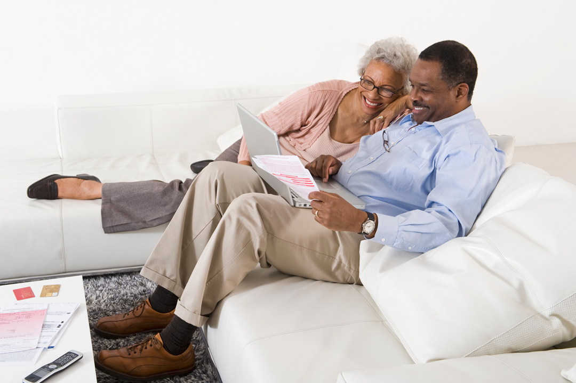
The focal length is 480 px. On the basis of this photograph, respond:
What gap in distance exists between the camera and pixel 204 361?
1.48 metres

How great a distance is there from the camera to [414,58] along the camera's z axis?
1701mm

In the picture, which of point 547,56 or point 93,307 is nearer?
point 93,307

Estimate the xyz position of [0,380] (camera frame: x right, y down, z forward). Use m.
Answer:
(-0.57, 0.37, 0.95)

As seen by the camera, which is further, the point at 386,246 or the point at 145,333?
the point at 145,333

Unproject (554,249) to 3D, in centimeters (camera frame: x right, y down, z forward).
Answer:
(53, 12, 96)

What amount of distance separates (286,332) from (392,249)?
0.35 metres

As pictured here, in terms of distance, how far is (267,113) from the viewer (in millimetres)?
1917

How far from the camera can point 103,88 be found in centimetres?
309

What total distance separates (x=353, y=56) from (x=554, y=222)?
1.62 metres

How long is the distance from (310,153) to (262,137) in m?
0.51

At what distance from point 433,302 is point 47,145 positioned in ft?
7.52

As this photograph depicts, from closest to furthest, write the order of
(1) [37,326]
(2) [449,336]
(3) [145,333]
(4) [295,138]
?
(2) [449,336] → (1) [37,326] → (3) [145,333] → (4) [295,138]

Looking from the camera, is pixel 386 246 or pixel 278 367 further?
pixel 386 246

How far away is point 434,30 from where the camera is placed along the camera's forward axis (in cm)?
333

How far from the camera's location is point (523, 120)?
333 centimetres

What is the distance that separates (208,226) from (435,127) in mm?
752

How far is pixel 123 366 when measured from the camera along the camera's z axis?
1.31 metres

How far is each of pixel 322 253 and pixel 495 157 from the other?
539 millimetres

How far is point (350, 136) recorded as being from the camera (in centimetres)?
187

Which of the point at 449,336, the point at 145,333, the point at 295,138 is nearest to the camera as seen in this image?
the point at 449,336

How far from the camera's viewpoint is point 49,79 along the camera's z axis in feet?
9.78

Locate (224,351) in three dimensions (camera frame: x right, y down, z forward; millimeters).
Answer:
(-157, 395, 1191)
